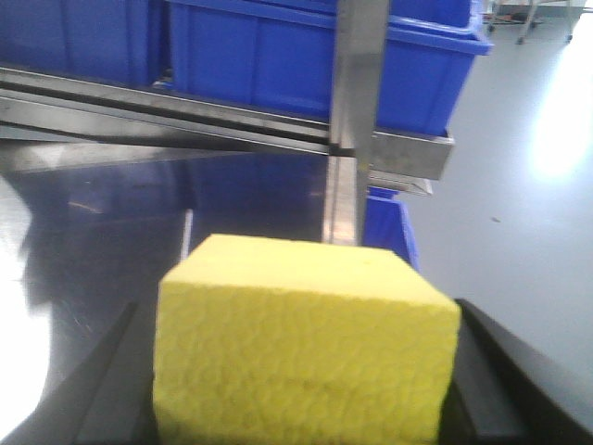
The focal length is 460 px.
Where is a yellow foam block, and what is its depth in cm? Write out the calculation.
Pixel: (303, 343)
Opposite edges: (156, 340), (456, 340)
Size in the image = 456 − 156 = 300 px
Real size ≈ 5.2 cm
Depth = focal length × real size / size in the image = 460 × 5.2 / 300 = 8.0 cm
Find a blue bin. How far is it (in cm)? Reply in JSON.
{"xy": [97, 39], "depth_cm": 71.2}
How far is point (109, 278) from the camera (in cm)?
44.2
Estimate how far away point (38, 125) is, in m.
0.70
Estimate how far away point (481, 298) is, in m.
1.42
